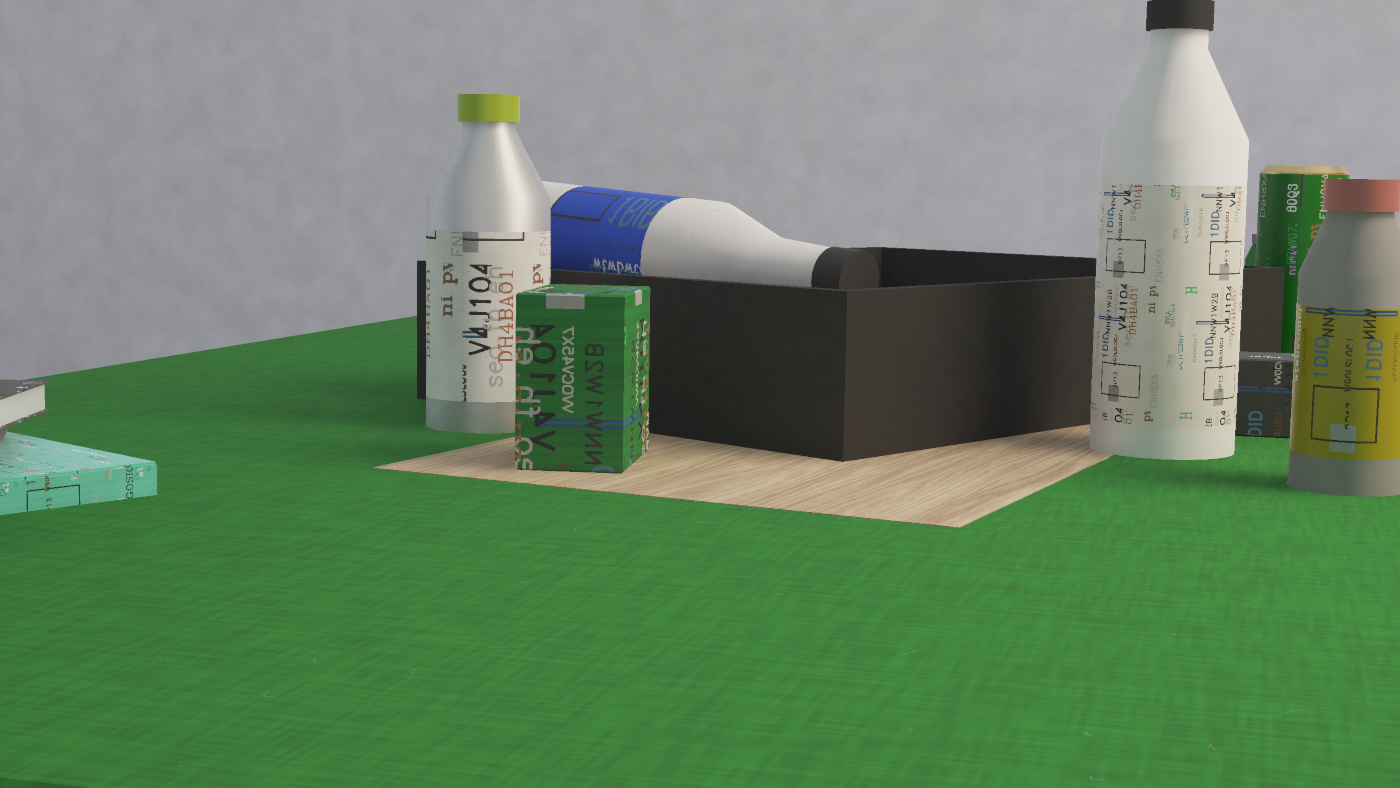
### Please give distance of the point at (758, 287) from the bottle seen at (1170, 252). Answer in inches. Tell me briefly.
7.3 inches or so.

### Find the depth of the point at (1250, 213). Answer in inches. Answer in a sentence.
It's roughly 125.5 inches from the lens.

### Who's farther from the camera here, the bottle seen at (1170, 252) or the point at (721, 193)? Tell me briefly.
the point at (721, 193)

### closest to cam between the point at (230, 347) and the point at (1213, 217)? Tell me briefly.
Going with the point at (1213, 217).

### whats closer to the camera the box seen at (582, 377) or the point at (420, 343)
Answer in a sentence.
The box seen at (582, 377) is closer.

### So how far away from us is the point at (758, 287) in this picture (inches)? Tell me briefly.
34.9 inches or so.

